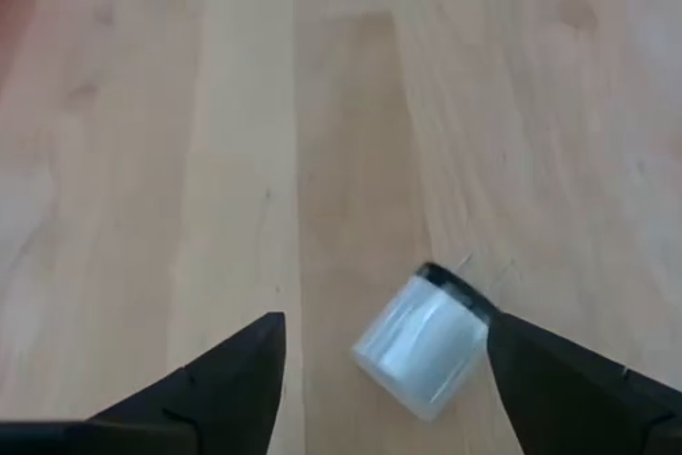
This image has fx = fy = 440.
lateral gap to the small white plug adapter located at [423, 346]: Right: 1.0 cm
